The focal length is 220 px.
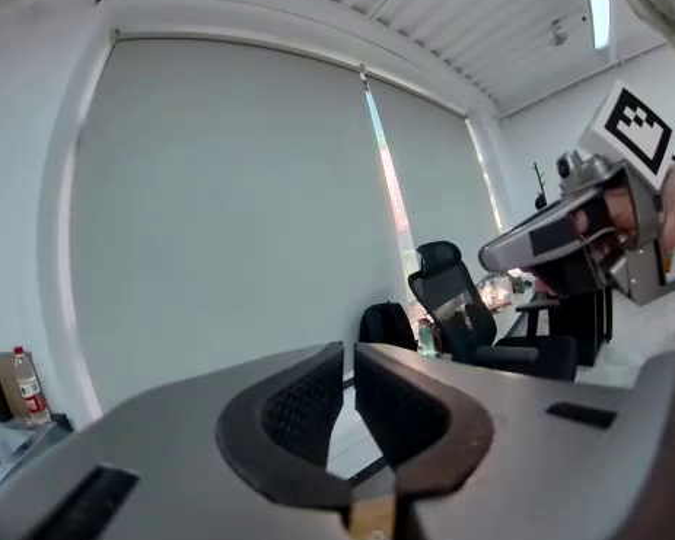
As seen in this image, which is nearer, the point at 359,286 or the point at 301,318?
the point at 301,318

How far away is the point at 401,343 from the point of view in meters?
1.19

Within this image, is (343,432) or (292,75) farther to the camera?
(292,75)

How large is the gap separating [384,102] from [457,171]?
1.06 meters

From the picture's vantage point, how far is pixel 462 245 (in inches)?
72.84

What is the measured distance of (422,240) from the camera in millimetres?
1558

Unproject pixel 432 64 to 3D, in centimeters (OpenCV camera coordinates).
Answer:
(98.9, -211.3, 157.8)

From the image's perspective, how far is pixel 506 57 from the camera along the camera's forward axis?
1495 mm

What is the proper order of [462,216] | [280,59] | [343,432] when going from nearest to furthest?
1. [343,432]
2. [280,59]
3. [462,216]

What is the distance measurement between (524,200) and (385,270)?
2.98 m

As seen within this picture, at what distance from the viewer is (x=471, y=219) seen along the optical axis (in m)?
2.00

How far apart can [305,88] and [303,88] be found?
1.2cm

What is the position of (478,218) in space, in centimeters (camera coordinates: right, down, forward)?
(155.1, -53.0, 209.6)

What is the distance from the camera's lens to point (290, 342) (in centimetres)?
104.8

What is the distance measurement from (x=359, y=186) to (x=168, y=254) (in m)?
1.10

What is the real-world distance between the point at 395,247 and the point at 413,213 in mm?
326

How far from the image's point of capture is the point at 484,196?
7.396 ft

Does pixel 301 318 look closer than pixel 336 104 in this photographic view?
Yes

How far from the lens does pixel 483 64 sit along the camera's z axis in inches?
65.99

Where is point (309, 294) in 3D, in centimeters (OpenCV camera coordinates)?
(-13.9, 12.2, 111.3)

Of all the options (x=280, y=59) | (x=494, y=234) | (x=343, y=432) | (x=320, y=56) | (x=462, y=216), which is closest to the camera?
(x=343, y=432)

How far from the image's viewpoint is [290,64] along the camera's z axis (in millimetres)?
1098

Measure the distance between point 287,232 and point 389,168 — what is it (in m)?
0.93
